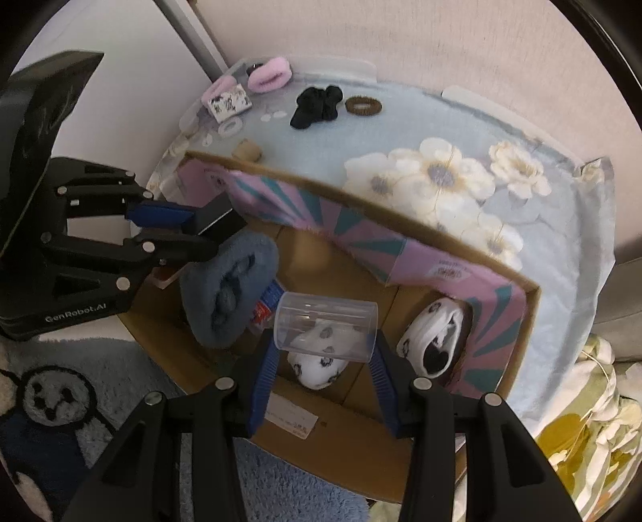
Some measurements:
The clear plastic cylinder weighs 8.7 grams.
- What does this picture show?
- It shows a robot gripper over a divided cardboard box of small soft items, with floral fabric and other textiles around it.
- Is the box at (401, 237) at less than 20 cm from the camera?
- yes
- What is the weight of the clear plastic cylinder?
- 8.7 grams
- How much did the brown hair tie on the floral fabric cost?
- I can't tell its price from the photo.
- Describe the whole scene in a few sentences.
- A robot gripper with black and blue fingers reaches over an open cardboard box, with a clear plastic cylinder between its fingertips. The box holds a fluffy blue-grey item, white rolled items with dark patterns and a pink and teal patterned strip. Around it are a pale blue floral fabric with hair ties on it, a fuzzy blue-grey textile with a cartoon figure and some yellow and green patterned cloth.
